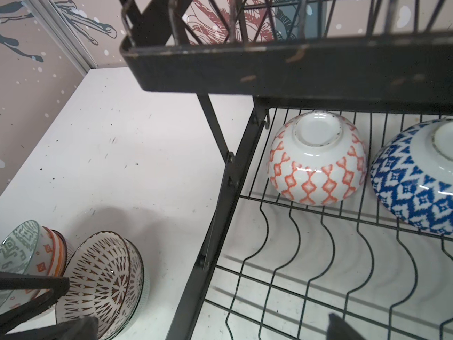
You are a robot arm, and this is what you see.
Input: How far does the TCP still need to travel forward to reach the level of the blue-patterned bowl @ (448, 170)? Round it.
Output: I'd say 5 inches.
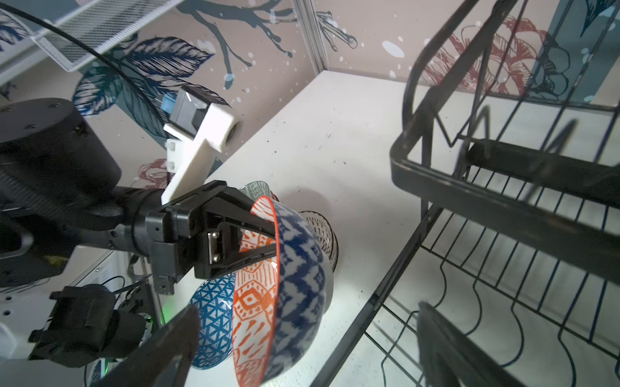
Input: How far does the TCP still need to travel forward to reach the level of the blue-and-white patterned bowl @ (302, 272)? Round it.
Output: I'd say 1 inch.
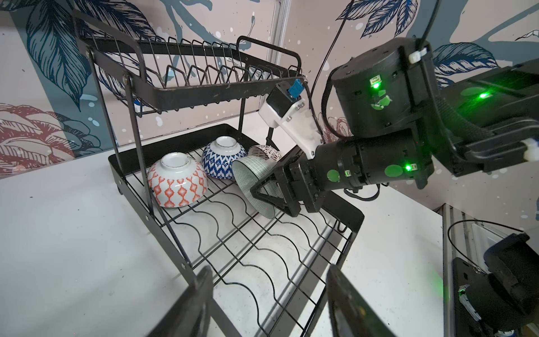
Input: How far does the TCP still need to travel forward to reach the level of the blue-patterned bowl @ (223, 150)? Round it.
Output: I'd say 13 inches.
